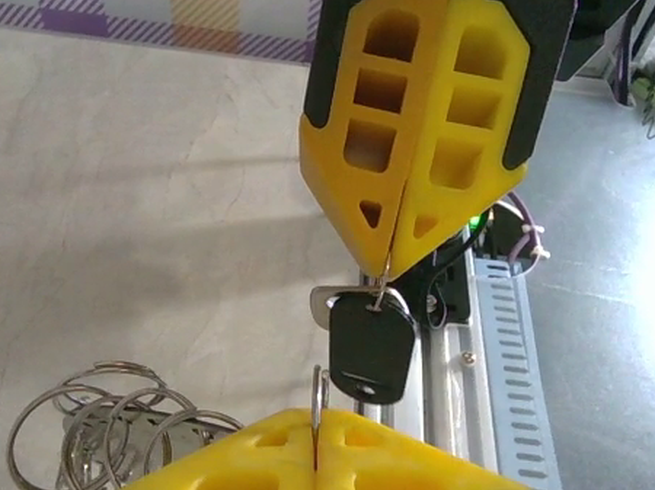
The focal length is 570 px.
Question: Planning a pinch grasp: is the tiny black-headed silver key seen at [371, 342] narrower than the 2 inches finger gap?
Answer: Yes.

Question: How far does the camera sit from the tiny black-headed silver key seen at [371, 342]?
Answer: 5.3 inches.

